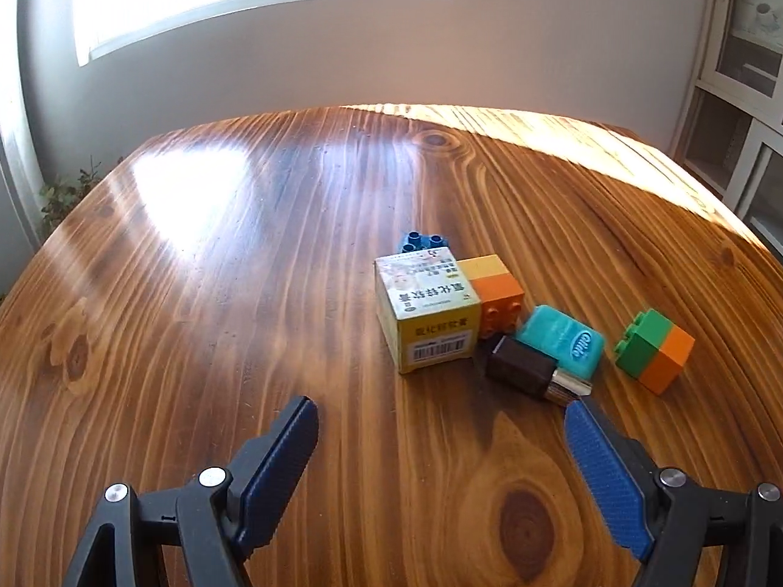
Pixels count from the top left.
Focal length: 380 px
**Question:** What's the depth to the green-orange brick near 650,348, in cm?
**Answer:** 19.4cm.

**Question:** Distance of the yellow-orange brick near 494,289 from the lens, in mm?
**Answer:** 214mm.

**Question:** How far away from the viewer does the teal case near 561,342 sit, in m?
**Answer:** 0.208m.

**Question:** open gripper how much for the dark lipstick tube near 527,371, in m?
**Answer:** 0.024m.

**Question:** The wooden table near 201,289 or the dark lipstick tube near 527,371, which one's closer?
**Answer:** The dark lipstick tube.

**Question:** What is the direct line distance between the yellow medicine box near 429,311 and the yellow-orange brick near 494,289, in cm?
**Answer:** 5.0cm.

